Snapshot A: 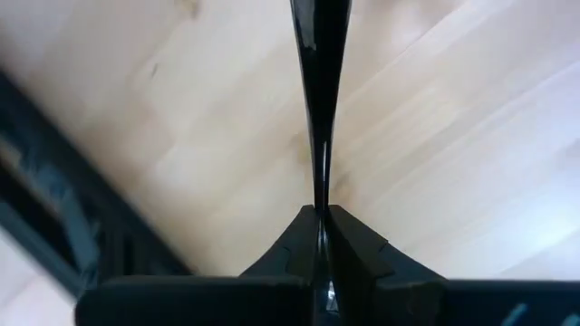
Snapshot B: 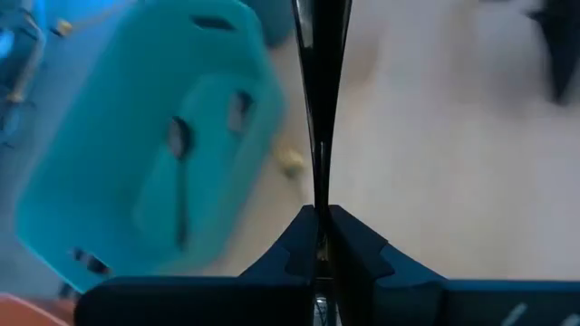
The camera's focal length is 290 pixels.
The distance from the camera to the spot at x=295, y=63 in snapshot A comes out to six inches.
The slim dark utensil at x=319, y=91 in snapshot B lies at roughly three inches from the camera.
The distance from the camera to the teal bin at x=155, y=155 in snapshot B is fifteen inches.
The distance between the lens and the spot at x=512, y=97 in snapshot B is ten inches.
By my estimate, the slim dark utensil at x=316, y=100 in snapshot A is three inches from the camera.
